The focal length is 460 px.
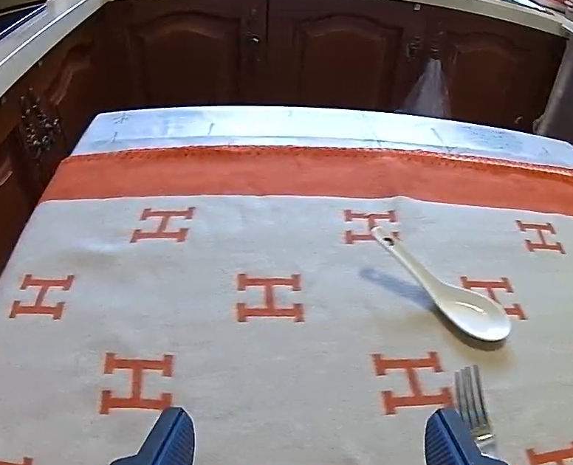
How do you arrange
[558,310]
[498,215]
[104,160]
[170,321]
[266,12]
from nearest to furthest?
1. [170,321]
2. [558,310]
3. [498,215]
4. [104,160]
5. [266,12]

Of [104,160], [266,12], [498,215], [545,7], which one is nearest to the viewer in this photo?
[498,215]

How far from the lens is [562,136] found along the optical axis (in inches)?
38.21

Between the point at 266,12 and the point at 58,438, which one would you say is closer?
the point at 58,438

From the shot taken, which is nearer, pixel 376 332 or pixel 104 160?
pixel 376 332

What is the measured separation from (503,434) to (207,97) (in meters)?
0.96

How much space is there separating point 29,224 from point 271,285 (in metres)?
0.24

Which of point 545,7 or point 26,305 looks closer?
point 26,305

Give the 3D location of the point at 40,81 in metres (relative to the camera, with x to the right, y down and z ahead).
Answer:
(-0.378, -0.247, 0.605)

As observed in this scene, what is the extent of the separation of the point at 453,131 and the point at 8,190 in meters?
0.59

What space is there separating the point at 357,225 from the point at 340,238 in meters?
0.02

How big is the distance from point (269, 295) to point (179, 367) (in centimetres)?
8.3

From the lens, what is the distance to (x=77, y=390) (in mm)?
252

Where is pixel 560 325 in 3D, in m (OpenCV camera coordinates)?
(0.220, 0.067, 0.311)

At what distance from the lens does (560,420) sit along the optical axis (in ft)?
0.81

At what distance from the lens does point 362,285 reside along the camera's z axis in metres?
0.33

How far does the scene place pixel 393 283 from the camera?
13.17 inches

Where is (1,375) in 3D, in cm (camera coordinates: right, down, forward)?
(-19.6, 8.9, 25.4)

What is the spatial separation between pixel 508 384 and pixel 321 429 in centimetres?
13.4

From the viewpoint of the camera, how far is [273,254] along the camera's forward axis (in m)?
0.35

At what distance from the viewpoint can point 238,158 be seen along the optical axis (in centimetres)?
45.5

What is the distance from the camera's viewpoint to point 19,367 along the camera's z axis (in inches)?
10.26

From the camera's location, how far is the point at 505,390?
0.873 ft
